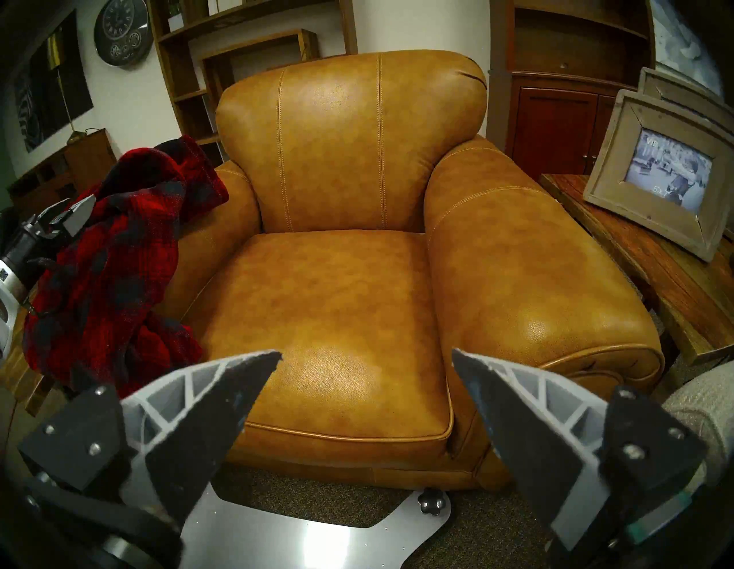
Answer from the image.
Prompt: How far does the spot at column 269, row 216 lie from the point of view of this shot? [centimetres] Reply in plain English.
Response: The spot at column 269, row 216 sits 84.0cm from the camera.

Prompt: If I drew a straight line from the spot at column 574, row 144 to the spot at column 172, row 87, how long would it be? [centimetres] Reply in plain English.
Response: The spot at column 172, row 87 lies at a distance from the spot at column 574, row 144 of about 223.7cm.

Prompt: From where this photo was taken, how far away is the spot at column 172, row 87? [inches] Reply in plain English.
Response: Looking through the camera, the spot at column 172, row 87 is about 54.8in away.

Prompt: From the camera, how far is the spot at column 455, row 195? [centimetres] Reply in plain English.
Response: Along the camera's viewing axis, the spot at column 455, row 195 is 54.4cm out.

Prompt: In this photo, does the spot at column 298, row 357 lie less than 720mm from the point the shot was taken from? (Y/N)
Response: Y.

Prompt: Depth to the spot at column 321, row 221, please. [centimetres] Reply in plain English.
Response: The spot at column 321, row 221 has a depth from the camera of 79.7cm.

